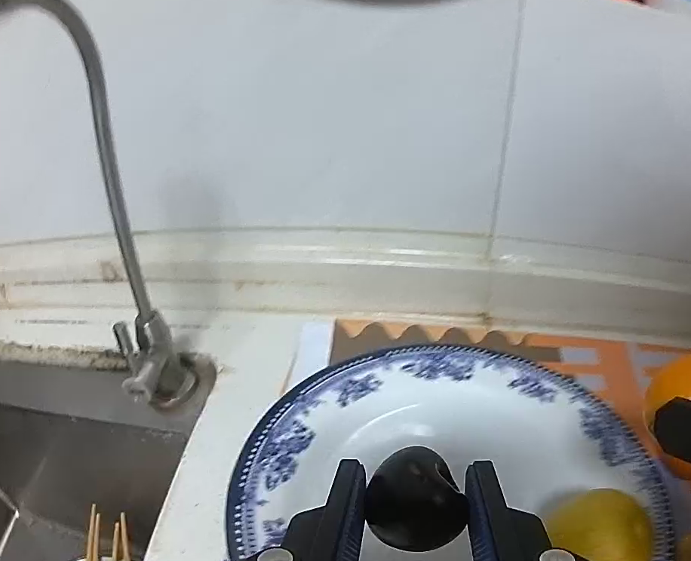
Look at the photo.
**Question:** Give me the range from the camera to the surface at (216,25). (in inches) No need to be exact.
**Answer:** 10 in

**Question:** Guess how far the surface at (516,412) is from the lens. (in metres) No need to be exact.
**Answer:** 0.24 m

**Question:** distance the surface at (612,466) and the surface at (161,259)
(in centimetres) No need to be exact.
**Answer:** 34 cm

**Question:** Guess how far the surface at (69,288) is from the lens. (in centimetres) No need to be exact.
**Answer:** 37 cm

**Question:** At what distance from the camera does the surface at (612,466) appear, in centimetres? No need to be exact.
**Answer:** 20 cm

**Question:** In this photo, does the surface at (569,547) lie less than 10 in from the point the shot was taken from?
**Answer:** yes

